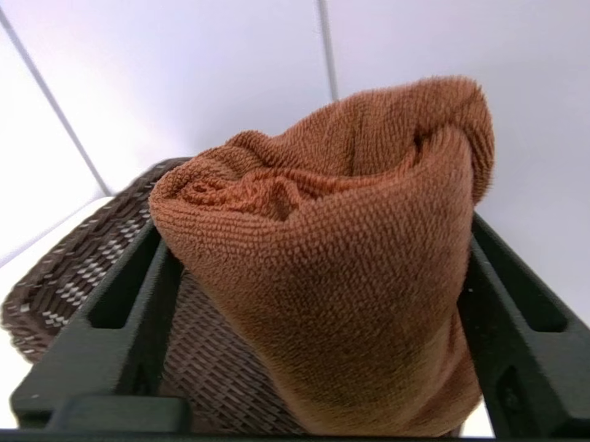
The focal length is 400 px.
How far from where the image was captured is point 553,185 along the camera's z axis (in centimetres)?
20.5

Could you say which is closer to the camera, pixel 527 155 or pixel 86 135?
pixel 527 155

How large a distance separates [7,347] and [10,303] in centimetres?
14.1

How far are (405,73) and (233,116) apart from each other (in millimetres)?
147

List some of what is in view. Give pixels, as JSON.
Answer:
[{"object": "rolled brown terry towel", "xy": [334, 294]}]

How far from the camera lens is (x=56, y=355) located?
0.07 metres

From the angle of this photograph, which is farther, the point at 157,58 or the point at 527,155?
the point at 157,58

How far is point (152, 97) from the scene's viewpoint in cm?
35.7

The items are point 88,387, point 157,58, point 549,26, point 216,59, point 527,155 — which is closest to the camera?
point 88,387

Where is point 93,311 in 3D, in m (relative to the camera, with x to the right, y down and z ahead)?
(-0.040, 0.018, 0.077)

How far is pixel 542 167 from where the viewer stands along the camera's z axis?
203 mm

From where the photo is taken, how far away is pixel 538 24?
0.546 feet

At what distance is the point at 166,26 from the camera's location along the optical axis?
0.29m

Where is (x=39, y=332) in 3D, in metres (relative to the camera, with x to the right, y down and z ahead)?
(-0.164, 0.072, 0.246)

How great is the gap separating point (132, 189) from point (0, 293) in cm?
23.5

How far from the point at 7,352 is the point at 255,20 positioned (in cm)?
37.1

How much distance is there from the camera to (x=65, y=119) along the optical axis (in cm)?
48.5

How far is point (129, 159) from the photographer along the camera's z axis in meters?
0.46
